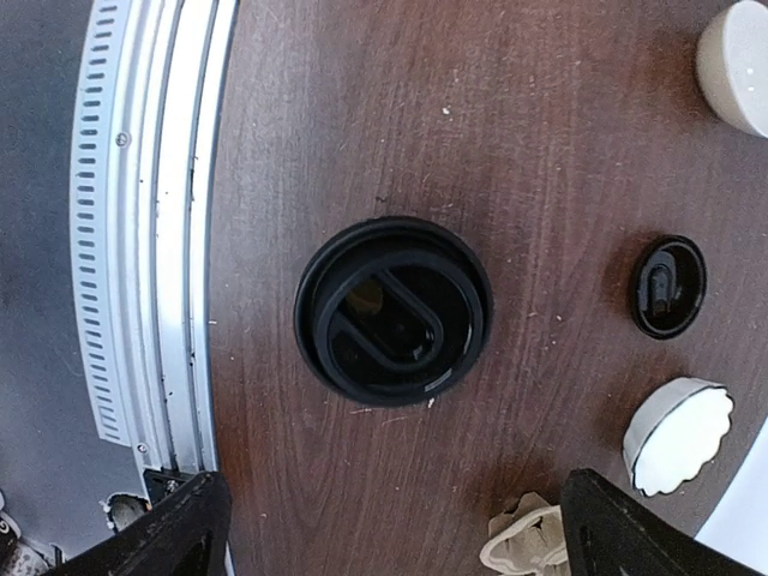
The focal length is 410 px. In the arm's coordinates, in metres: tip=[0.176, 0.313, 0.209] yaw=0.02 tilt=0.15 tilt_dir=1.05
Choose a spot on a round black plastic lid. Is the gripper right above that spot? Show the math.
Round black plastic lid: at (393, 311)
Spot straight below the gripper: (380, 363)
Error right in the picture ≈ 0.005 m
Error up in the picture ≈ 0.021 m
Picture right, in the arm's axes = (cos(yaw), sin(yaw)) = (cos(0.02), sin(0.02)) = (1.000, 0.020)
Picture up, in the arm's axes = (-sin(yaw), cos(yaw)) = (-0.020, 1.000)
Move = error right · picture right + error up · picture up = 0.005 · (1.000, 0.020) + 0.021 · (-0.020, 1.000) = (0.005, 0.021) m
Goal = tip + move = (0.176, 0.313) + (0.005, 0.021) = (0.181, 0.334) m
Distance to move = √(0.005² + 0.021²) = 0.022 m
Lined up (within 0.02 m)? 0.022 ≥ 0.02, so no
